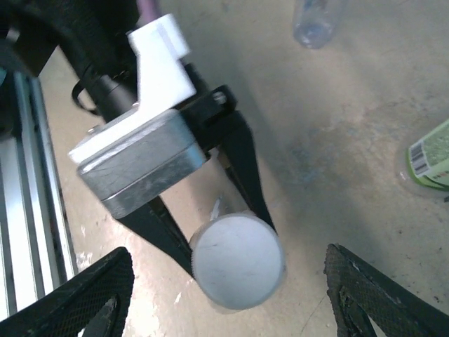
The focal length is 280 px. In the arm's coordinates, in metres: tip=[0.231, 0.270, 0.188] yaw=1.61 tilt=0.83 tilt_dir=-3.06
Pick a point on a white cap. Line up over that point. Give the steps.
White cap: pixel (237, 256)
Spot straight below the gripper: (231, 261)
Offset right in the picture ~ 0.002 m
Offset up in the picture ~ 0.002 m
Picture right, in the arm's axes = (cos(yaw), sin(yaw)) = (cos(1.61), sin(1.61)) = (-0.039, 0.999)
Picture up, in the arm's axes = (-sin(yaw), cos(yaw)) = (-0.999, -0.039)
Move = offset right * picture right + offset up * picture up = 0.002 * (-0.039, 0.999) + 0.002 * (-0.999, -0.039) = (-0.002, 0.002) m
Goal = tip + move = (0.231, 0.270) + (-0.002, 0.002) = (0.229, 0.272) m
Distance to move = sqrt((-0.002)**2 + 0.002**2) = 0.003 m
Lined up before moving (within 0.02 m)? 0.003 < 0.02, so yes
